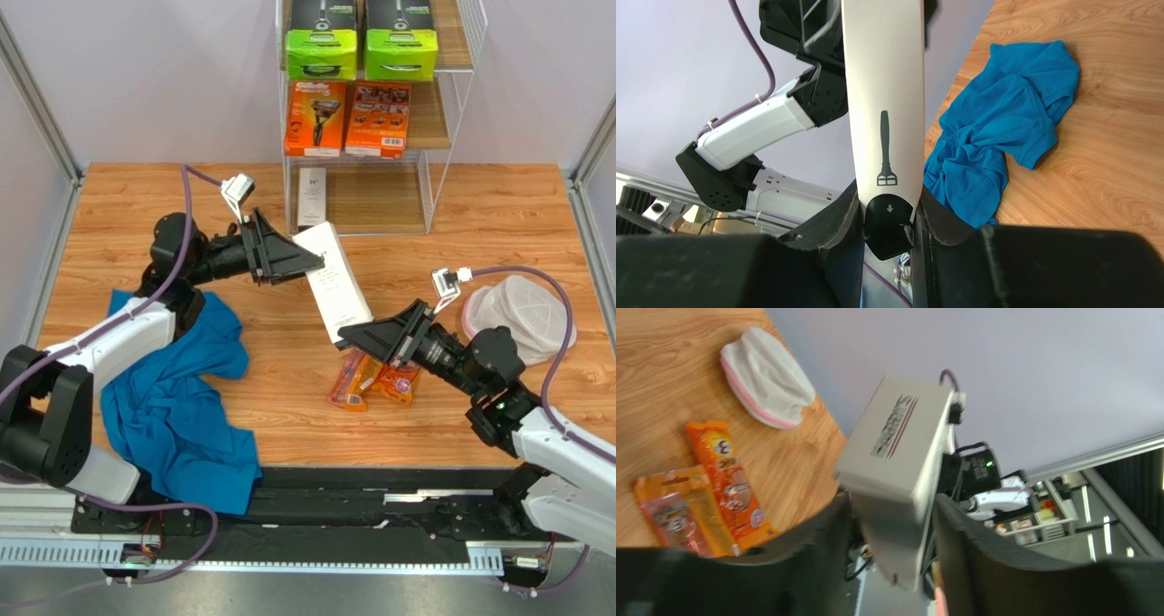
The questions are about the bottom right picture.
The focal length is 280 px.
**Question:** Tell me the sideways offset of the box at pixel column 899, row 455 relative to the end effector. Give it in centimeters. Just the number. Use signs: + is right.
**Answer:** 0.3

